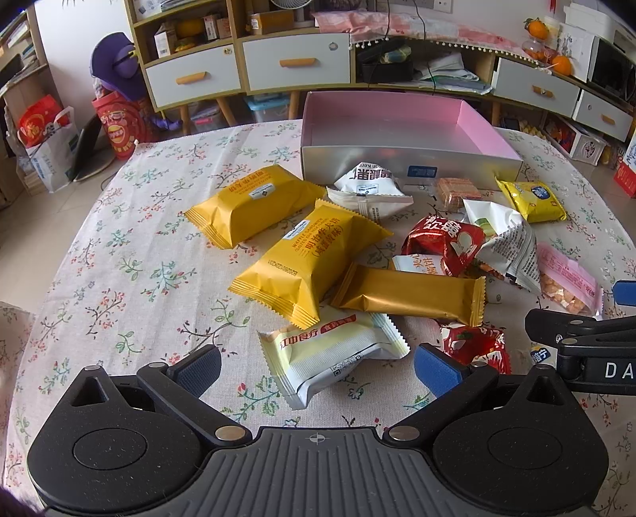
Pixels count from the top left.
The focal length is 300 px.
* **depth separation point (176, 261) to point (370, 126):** 13.4 centimetres
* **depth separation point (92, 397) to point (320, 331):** 12.8 centimetres
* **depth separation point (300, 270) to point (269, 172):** 7.5 centimetres
